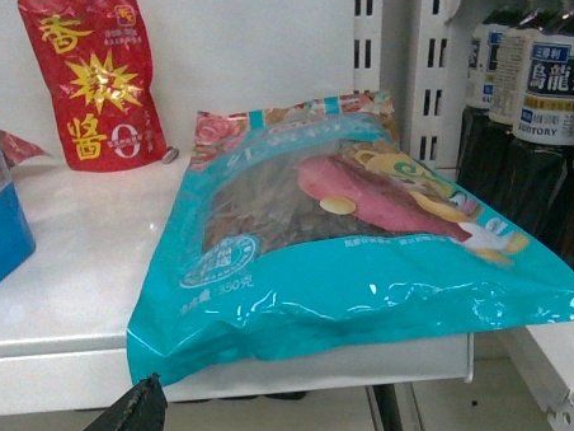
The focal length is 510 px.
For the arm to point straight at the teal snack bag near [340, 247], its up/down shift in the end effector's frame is 4 centimeters down.
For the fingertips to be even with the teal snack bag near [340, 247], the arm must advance 14 centimeters.
